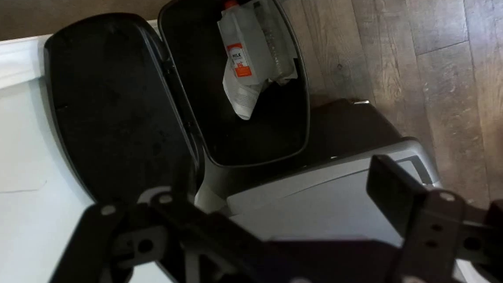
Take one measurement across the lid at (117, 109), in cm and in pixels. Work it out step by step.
Physical span ≈ 32.5 cm
Edges: (84, 20), (147, 188)
Span in pixels = √((147 − 84)² + (188 − 20)²) = 179 px
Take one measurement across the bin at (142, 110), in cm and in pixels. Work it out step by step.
Physical span ≈ 36.1 cm
Edges: (157, 20), (202, 174)
Span in pixels = √((202 − 157)² + (174 − 20)²) = 160 px
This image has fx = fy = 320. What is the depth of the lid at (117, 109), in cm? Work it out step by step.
Depth = focal length × physical span ÷ span in pixels = 320 × 32.5 ÷ 179 = 58.1 cm
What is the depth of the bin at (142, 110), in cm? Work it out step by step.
Depth = focal length × physical span ÷ span in pixels = 320 × 36.1 ÷ 160 = 72.2 cm
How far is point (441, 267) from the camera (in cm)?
7.5
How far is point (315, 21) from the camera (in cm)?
114.0
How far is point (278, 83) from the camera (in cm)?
113.1
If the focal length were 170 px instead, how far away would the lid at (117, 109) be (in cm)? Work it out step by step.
Depth = focal length × physical span ÷ span in pixels = 170 × 32.5 ÷ 179 = 30.9 cm
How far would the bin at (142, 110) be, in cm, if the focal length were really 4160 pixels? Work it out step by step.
Depth = focal length × physical span ÷ span in pixels = 4160 × 36.1 ÷ 160 = 938.6 cm
